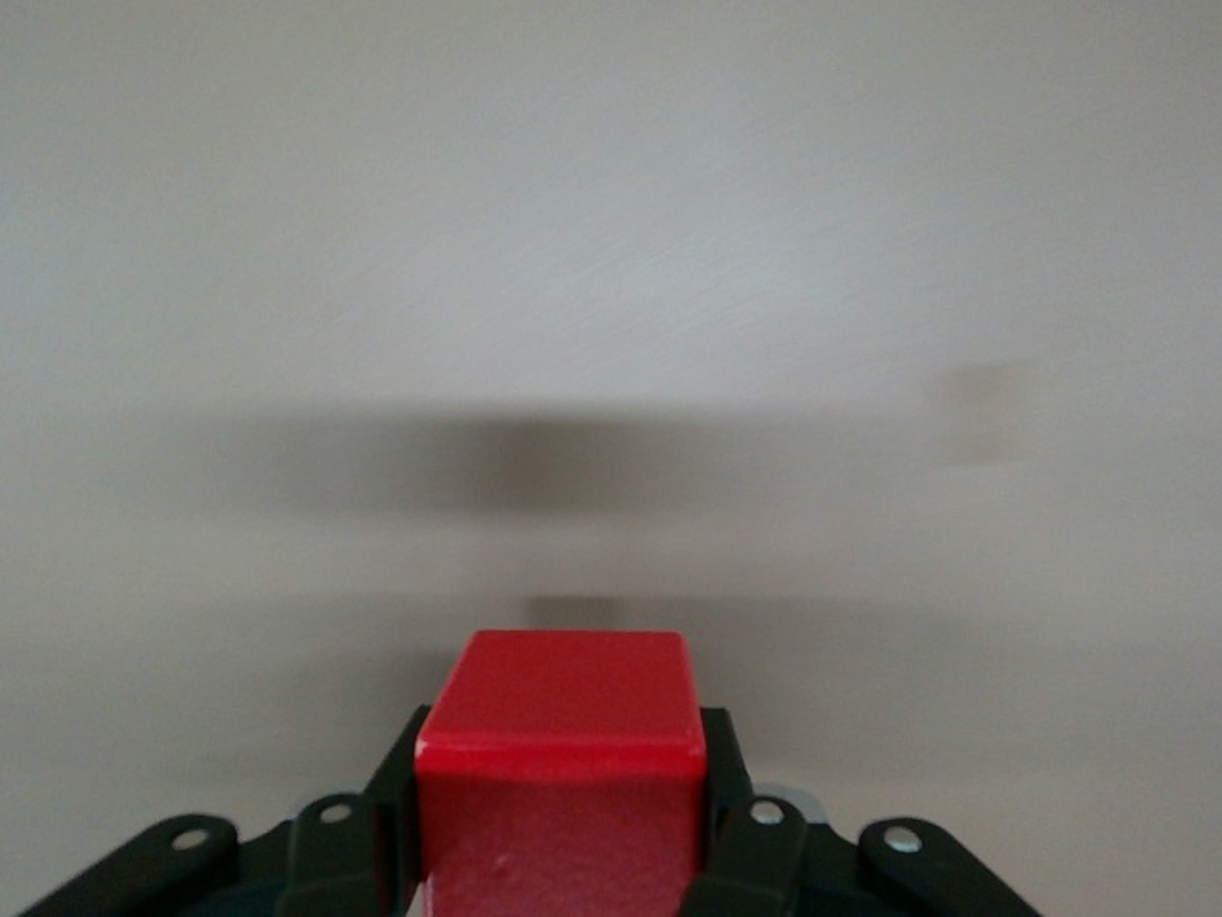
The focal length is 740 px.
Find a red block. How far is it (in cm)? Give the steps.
Pixel: (562, 736)
Edge pixels: (417, 773), (705, 773)
Size in pixels = 705 - 417 = 288 px
Physical size ≈ 5.0 cm
Depth = focal length · physical size / size in pixels = 740 · 5.0 / 288 = 12.8 cm
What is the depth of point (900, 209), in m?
0.204
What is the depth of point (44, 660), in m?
0.215
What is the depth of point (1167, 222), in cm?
20.7
